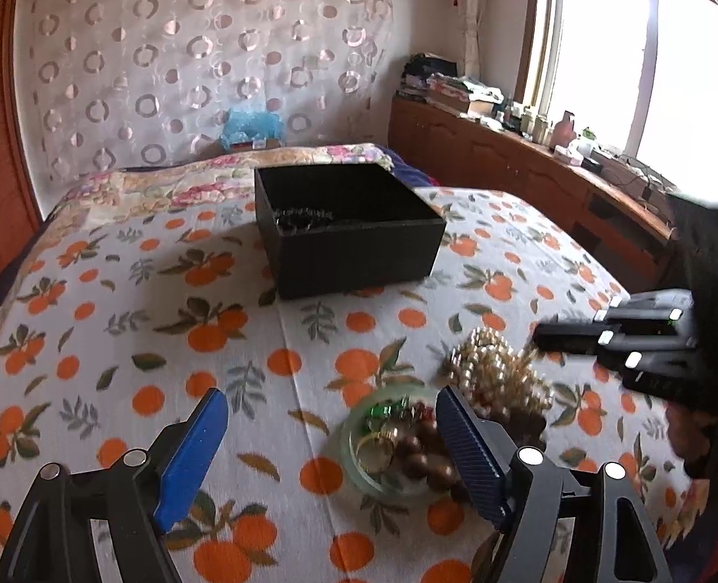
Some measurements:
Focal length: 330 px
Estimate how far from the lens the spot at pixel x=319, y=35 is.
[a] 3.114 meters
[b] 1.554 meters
b
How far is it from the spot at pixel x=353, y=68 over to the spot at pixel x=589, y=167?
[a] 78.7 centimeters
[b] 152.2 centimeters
b
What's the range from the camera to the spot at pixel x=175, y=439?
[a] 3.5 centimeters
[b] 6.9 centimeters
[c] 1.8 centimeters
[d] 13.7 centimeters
b
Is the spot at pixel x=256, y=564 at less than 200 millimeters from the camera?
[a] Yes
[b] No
a
